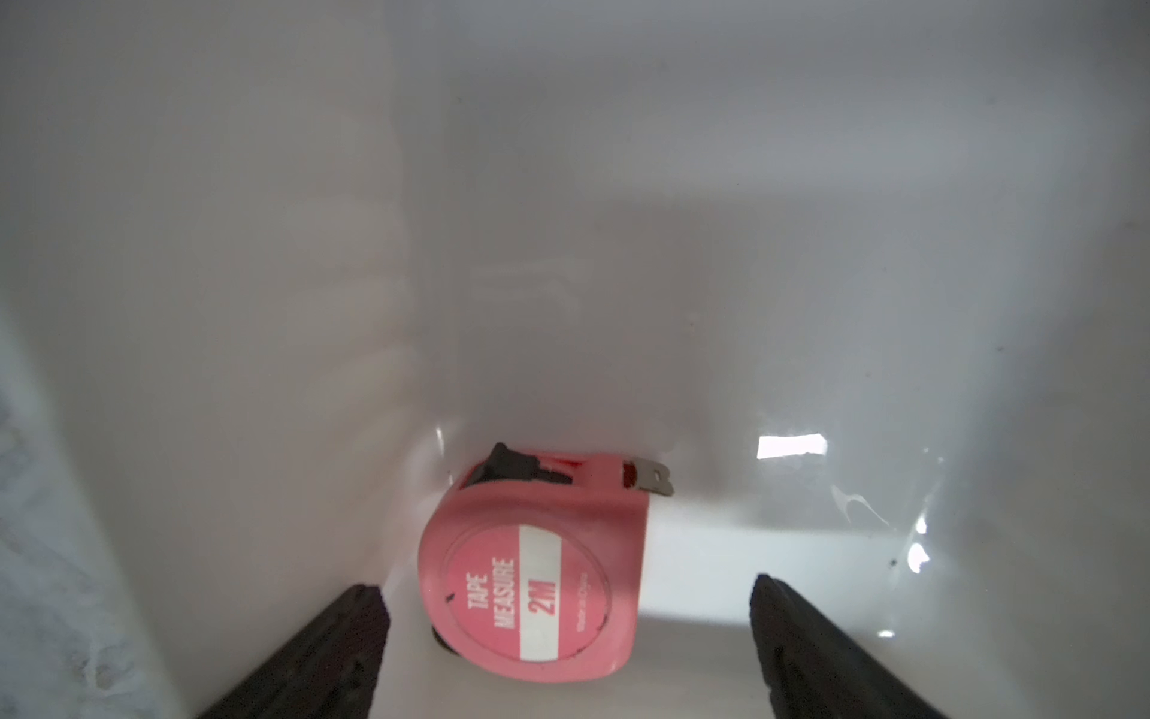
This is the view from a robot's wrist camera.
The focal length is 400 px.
(1) Ignore everything else; how wide is the pink tape measure?
[a] 5.3 centimeters [b] 9.0 centimeters
Solution: [a] 5.3 centimeters
(2) Range to the pink tape measure?
[a] 2.2 centimeters [b] 9.5 centimeters [c] 4.6 centimeters
Solution: [b] 9.5 centimeters
